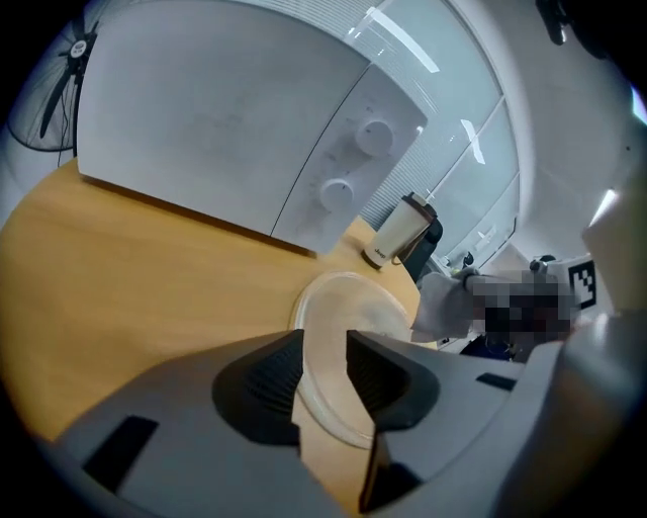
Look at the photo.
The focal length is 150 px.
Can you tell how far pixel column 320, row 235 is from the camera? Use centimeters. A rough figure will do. roughly 22 centimeters
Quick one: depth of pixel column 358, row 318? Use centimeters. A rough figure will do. roughly 21 centimeters
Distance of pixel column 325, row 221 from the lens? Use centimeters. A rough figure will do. roughly 21 centimeters
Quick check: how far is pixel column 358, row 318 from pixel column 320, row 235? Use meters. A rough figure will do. roughly 0.13 meters
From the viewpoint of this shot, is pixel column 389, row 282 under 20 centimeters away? no
